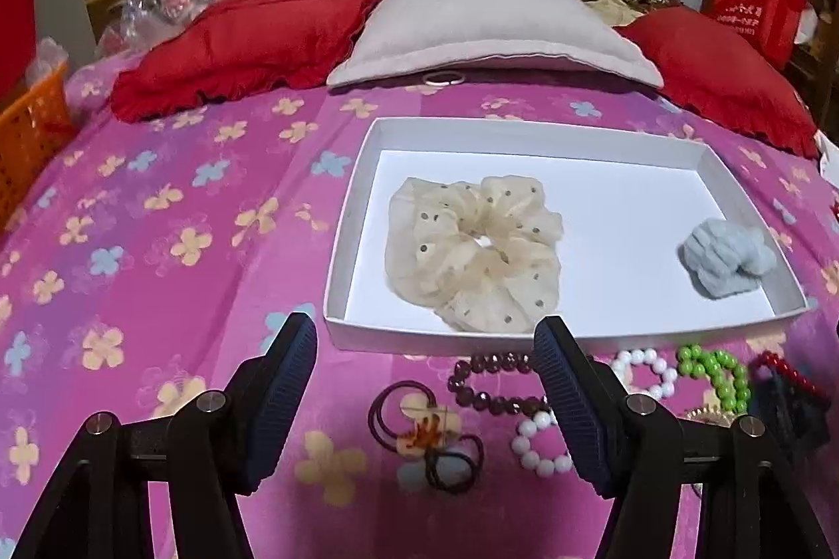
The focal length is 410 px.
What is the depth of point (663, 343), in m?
0.21
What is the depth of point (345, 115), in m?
0.41
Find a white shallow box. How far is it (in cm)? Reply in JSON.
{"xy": [363, 163], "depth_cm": 31.5}
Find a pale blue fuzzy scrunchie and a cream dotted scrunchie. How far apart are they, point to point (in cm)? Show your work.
Pale blue fuzzy scrunchie: at (725, 259), depth: about 22.4 cm
Cream dotted scrunchie: at (473, 252), depth: about 24.2 cm
Gap across the image: about 17.7 cm
Depth gap = 24.2 - 22.4 = 1.8 cm
Straight-line distance = sqrt(gap across the image^2 + depth gap^2) = sqrt(17.7^2 + 1.8^2) = 17.8 cm
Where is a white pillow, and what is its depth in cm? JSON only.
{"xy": [482, 23], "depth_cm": 44.0}
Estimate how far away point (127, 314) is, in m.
0.23
